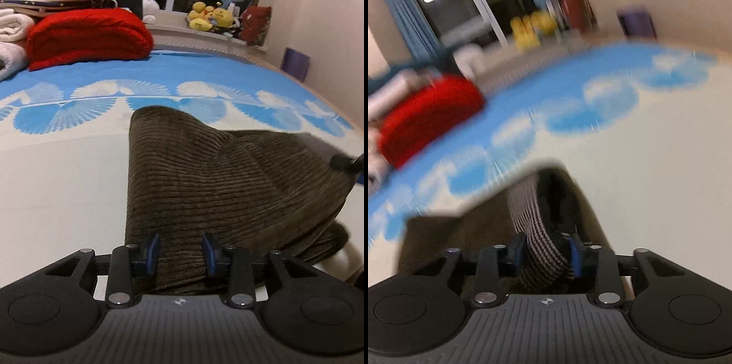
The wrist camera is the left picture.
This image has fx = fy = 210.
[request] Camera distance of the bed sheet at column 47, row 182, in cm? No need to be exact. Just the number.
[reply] 27
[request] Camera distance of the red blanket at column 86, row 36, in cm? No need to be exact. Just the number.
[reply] 62
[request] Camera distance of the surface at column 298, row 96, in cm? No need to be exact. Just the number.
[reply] 81
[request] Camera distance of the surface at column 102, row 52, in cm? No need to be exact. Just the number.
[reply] 72
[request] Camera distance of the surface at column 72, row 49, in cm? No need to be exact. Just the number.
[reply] 66
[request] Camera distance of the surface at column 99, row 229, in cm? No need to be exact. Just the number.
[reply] 23
